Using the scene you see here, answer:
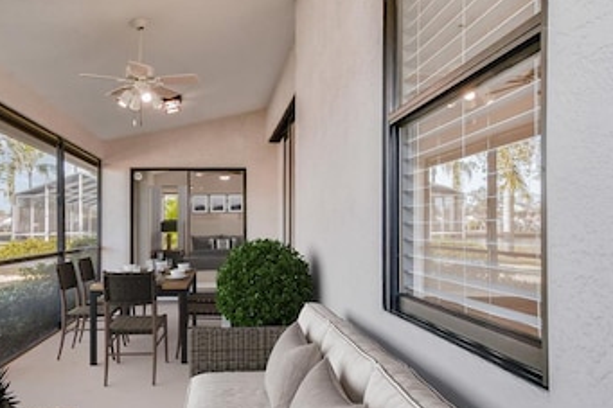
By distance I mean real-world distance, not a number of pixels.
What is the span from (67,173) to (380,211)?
5315mm

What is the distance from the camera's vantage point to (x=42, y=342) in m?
5.29

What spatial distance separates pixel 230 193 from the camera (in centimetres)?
871

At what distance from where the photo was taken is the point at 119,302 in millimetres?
4175

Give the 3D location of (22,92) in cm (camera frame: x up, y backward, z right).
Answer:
(107, -485, -273)

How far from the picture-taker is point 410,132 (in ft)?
7.38

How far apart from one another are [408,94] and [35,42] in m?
3.25

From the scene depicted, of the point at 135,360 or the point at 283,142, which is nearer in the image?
the point at 135,360

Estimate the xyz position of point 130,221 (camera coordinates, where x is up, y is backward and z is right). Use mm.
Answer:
(-289, -8261, -2836)

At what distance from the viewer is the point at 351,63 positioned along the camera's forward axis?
9.64ft

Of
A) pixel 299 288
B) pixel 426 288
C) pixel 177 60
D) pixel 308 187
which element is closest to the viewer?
pixel 426 288

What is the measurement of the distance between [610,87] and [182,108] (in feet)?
21.7

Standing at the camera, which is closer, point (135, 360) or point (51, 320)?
point (135, 360)

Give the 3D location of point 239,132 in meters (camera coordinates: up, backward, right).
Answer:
(1.15, -8.61, -1.11)

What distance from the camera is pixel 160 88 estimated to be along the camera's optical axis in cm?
511

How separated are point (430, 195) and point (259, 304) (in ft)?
5.84

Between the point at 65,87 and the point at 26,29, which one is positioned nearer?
the point at 26,29

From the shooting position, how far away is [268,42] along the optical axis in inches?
218

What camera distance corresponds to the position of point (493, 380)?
144 centimetres

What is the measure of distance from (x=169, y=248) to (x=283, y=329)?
5.95m

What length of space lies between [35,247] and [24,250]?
0.94 feet

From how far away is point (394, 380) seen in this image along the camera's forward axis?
5.01ft

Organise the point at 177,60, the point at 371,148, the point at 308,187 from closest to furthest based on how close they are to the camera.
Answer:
1. the point at 371,148
2. the point at 308,187
3. the point at 177,60
